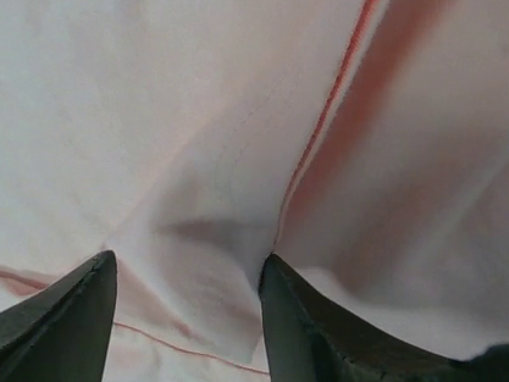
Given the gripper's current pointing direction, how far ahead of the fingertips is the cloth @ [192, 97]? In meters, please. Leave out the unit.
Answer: 0.044
